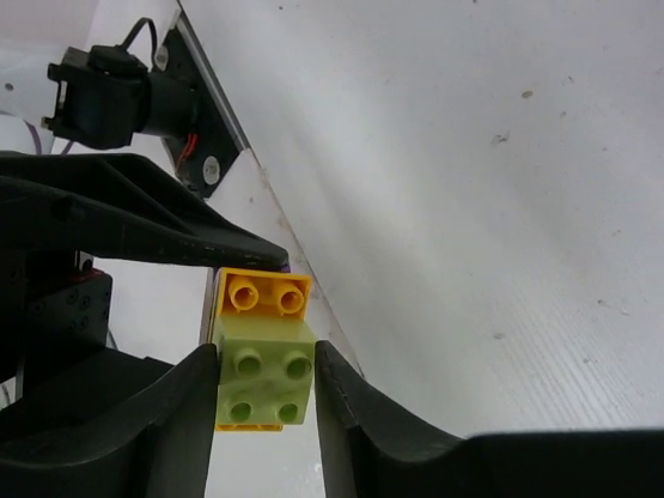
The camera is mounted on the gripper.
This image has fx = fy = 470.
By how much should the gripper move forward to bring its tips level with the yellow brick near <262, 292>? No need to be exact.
about 3 cm

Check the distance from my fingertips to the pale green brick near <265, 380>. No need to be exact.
about 1 cm

